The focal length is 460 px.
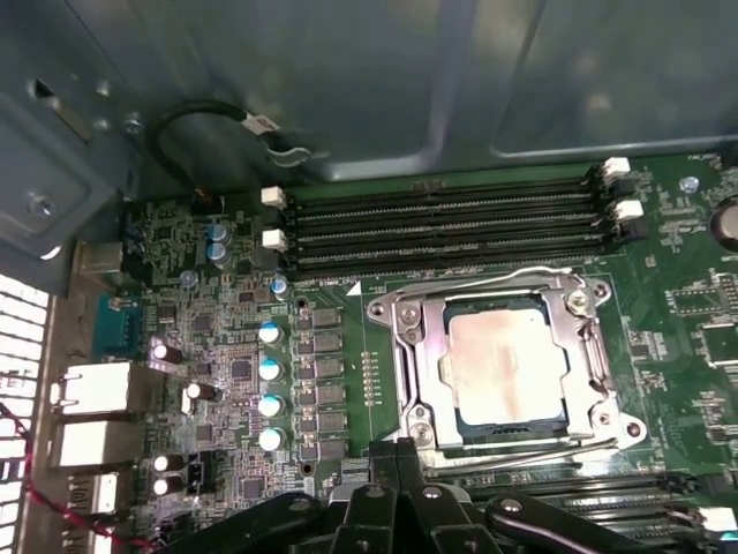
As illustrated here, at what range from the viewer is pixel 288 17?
5.24 inches

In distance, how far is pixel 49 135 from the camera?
0.427ft

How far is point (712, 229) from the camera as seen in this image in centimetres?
19.8

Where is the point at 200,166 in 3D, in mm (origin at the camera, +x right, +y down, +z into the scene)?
(-70, -48, 191)

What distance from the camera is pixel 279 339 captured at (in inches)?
7.44

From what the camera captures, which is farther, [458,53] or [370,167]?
[370,167]

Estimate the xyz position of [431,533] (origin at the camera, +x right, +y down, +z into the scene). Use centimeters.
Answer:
(1.3, 4.9, 8.9)

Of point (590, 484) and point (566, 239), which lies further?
point (566, 239)

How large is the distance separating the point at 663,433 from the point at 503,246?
0.312 feet

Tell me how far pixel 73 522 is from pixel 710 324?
0.255m

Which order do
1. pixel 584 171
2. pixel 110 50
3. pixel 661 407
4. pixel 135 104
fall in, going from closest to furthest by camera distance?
pixel 110 50 < pixel 135 104 < pixel 661 407 < pixel 584 171

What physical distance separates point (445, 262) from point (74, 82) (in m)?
0.146

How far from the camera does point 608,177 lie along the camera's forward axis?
194mm

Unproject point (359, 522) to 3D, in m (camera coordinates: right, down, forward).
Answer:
(-0.002, 0.050, 0.095)

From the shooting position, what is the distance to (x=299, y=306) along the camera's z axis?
195 millimetres

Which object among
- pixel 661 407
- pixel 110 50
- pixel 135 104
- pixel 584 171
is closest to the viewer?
pixel 110 50

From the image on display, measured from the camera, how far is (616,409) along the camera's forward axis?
0.566 ft

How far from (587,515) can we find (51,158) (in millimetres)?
213

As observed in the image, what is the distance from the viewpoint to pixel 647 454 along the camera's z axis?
6.77 inches

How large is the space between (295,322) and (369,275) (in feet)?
0.122

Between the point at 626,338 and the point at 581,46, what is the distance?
0.113 meters

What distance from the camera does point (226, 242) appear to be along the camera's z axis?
203 mm

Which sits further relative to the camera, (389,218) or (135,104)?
(389,218)
